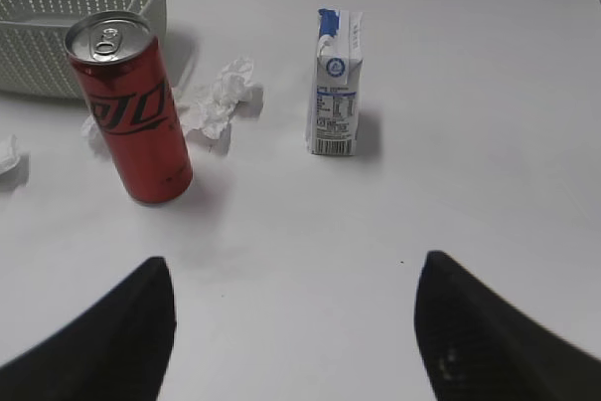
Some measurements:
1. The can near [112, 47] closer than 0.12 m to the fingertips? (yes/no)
No
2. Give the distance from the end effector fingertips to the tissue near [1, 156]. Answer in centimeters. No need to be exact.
Estimated at 38 cm.
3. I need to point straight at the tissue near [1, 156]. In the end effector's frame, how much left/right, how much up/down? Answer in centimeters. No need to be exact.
The gripper should go 24 cm to the left and 7 cm down.
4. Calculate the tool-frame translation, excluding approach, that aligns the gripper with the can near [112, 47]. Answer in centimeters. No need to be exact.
The in-plane displacement from the gripper axis to the can near [112, 47] amounts to 11 cm to the left and 3 cm up.
